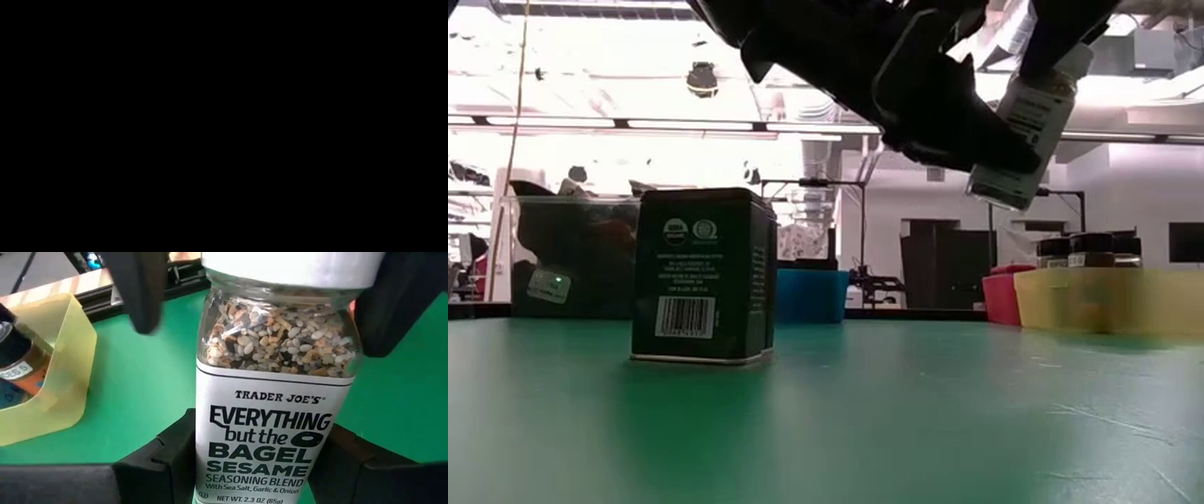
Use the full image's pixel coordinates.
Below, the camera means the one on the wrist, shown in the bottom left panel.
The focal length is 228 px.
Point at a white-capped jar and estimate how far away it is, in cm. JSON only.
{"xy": [273, 393], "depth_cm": 6.1}
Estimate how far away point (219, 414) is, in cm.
6.6
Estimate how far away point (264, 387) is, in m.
0.061
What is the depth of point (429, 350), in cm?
24.4
